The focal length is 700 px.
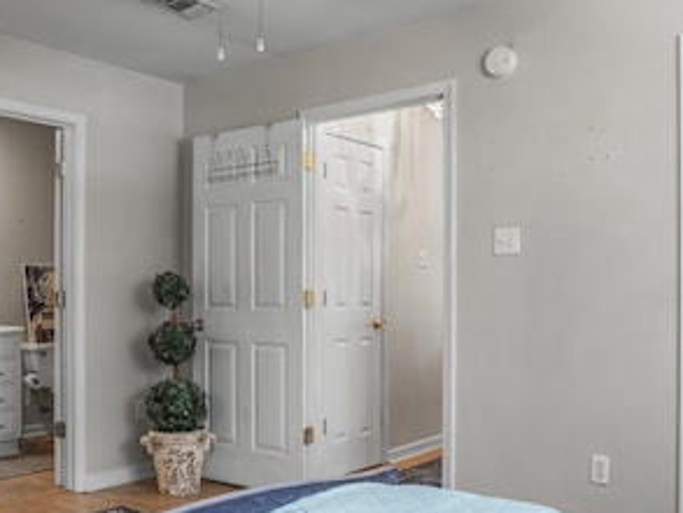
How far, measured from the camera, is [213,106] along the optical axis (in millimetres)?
4513

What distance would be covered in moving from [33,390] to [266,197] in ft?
8.38

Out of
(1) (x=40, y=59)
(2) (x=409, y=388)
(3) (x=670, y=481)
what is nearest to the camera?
(3) (x=670, y=481)

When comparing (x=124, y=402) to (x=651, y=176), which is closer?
(x=651, y=176)

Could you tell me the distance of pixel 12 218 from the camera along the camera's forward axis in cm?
546

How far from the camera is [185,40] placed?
3850 millimetres

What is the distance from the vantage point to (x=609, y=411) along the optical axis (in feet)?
9.81

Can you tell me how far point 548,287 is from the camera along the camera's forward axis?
3.17m

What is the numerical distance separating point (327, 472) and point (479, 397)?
121 centimetres

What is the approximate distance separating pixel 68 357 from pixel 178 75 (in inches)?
74.1

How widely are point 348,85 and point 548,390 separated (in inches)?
75.2

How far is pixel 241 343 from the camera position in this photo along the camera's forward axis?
166 inches

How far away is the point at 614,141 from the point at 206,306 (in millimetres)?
2522

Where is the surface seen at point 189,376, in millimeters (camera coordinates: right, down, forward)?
(-974, 773, 4426)

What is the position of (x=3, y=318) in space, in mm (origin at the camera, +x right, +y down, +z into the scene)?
(-2679, 495, 5427)

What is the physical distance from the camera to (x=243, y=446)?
4.15 m

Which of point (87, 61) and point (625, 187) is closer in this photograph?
point (625, 187)

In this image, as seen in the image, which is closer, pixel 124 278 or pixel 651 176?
pixel 651 176

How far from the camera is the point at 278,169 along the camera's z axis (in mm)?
4084

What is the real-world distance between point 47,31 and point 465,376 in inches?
109

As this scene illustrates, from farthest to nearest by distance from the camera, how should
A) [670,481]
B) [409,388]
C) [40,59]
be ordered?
1. [409,388]
2. [40,59]
3. [670,481]

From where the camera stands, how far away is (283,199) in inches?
160

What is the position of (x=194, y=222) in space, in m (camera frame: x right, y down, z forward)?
(-0.94, -0.21, 4.43)
